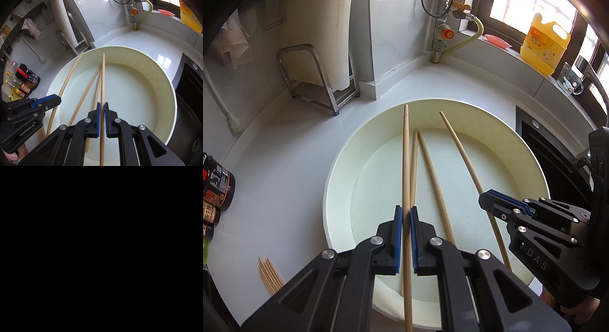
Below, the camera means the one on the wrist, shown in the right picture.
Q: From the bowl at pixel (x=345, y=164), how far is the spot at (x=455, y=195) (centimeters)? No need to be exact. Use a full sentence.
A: A straight line from the bowl at pixel (x=345, y=164) to the spot at (x=455, y=195) would be 15 centimetres long.
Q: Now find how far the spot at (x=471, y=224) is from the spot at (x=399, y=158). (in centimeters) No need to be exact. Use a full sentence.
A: The distance separating the spot at (x=399, y=158) and the spot at (x=471, y=224) is roughly 14 centimetres.
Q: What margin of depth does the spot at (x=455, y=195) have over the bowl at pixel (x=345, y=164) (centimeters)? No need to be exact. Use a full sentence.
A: From the viewpoint, the spot at (x=455, y=195) is farther than the bowl at pixel (x=345, y=164) by approximately 3 centimetres.
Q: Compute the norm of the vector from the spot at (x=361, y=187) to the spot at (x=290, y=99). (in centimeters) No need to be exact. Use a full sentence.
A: The actual distance between the spot at (x=361, y=187) and the spot at (x=290, y=99) is close to 39 centimetres.
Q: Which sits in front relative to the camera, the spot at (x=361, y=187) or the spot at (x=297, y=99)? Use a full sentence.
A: Between the spot at (x=297, y=99) and the spot at (x=361, y=187), the nearer to the camera turns out to be the spot at (x=361, y=187).
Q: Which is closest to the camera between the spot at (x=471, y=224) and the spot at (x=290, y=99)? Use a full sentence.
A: In the comparison between the spot at (x=471, y=224) and the spot at (x=290, y=99), the closer to the camera is the spot at (x=471, y=224).
